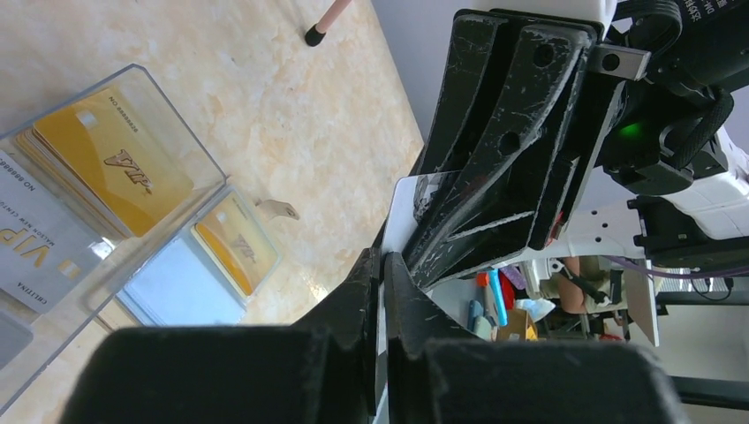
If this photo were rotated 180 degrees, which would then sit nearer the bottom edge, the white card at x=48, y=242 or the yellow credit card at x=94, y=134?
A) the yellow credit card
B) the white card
A
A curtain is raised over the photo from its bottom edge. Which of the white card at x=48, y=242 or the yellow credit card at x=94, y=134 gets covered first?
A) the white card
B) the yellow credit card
A
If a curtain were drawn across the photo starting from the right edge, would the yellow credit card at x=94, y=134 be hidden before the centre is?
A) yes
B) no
B
